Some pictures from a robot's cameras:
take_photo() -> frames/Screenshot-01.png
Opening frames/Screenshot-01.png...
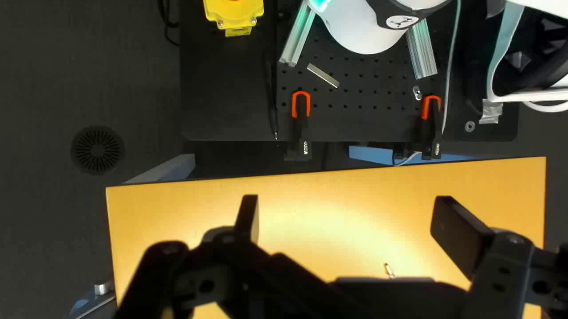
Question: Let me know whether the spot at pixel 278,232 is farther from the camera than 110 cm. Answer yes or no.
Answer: No

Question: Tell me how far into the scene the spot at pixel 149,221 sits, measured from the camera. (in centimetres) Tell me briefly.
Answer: It's 58.6 cm away.

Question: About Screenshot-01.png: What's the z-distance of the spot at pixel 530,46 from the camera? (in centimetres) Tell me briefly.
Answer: Roughly 57.2 cm.

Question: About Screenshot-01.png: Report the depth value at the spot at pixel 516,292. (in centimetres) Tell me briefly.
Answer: It's 8.3 cm away.

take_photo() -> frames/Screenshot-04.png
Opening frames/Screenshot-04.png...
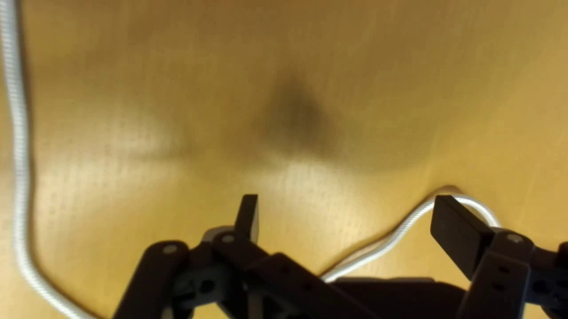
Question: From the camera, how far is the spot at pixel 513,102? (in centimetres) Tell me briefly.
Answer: Close to 24.5 cm.

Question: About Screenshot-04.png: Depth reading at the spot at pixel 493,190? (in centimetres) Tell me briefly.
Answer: It's roughly 25.9 cm from the lens.

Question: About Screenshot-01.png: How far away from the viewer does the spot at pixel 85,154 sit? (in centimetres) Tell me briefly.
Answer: Close to 155.1 cm.

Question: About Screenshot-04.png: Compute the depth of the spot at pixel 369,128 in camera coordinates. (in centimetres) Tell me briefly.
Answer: Looks like 21.9 cm.

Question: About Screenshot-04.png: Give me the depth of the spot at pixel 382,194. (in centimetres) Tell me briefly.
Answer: I'd say 23.4 cm.

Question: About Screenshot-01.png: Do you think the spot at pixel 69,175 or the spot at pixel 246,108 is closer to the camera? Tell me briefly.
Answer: The nearer one is the spot at pixel 246,108.

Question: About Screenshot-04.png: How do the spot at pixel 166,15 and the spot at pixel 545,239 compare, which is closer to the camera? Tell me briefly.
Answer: That would be the spot at pixel 166,15.

